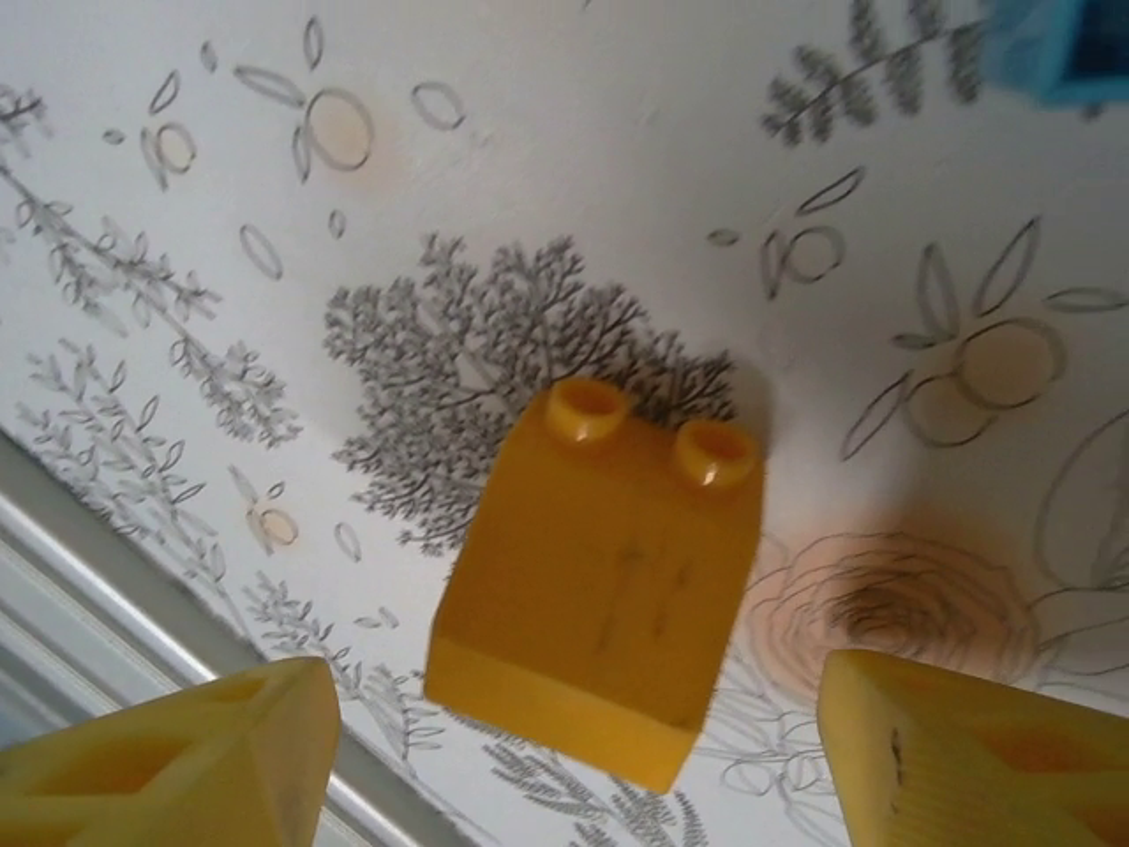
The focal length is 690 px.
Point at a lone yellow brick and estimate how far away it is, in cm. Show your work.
Position in the image: (600, 584)
Opposite edges: (540, 744), (663, 430)
Apparent size = √((663 − 540)² + (744 − 430)²) = 337 px
Physical size ≈ 4.0 cm
Distance = focal length × physical size / apparent size = 690 × 4.0 / 337 = 8.2 cm
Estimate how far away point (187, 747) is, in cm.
6.9
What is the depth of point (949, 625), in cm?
9.4
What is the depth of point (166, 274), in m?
0.102
